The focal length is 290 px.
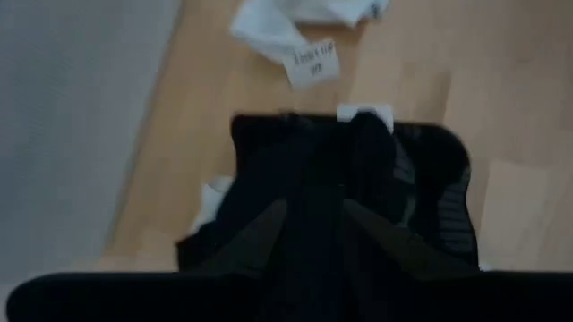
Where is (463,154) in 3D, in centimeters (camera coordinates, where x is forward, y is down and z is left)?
(22.3, -0.8, -13.5)

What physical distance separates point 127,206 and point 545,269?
0.374 metres

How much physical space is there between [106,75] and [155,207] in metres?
0.130

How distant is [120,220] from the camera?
0.297m

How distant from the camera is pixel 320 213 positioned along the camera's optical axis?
17.8 cm

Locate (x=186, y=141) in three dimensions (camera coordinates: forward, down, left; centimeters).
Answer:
(29.7, -2.3, 10.5)

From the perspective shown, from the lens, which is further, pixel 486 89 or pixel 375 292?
pixel 486 89

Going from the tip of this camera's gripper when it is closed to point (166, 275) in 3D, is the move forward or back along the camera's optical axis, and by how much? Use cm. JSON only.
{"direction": "back", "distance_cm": 7.2}

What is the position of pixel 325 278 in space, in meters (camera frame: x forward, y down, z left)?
(0.169, 0.067, -0.021)

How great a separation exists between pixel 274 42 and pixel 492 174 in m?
0.218

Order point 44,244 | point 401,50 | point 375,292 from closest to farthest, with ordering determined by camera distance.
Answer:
point 375,292 < point 44,244 < point 401,50

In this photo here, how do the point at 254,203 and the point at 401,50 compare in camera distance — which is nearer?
the point at 254,203

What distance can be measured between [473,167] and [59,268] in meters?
0.366

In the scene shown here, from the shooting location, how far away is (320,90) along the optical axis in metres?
0.279

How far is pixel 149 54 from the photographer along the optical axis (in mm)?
291

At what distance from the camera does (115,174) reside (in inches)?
11.28

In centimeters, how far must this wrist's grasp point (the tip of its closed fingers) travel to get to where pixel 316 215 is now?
7.0

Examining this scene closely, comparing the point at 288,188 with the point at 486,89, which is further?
the point at 486,89

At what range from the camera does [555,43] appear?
247 millimetres

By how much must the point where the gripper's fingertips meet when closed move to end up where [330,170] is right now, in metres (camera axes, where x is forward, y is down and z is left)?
(0.078, -0.015, -0.017)

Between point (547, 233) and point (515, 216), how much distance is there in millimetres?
24

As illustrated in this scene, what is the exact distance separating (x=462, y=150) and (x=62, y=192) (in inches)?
12.67

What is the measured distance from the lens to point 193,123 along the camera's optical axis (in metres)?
0.299

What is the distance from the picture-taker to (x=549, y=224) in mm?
225

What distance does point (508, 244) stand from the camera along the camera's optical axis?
22.9 cm

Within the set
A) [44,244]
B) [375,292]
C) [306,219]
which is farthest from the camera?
[44,244]

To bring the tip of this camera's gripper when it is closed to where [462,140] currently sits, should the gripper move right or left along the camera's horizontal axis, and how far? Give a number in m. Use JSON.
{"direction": "right", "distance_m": 0.139}
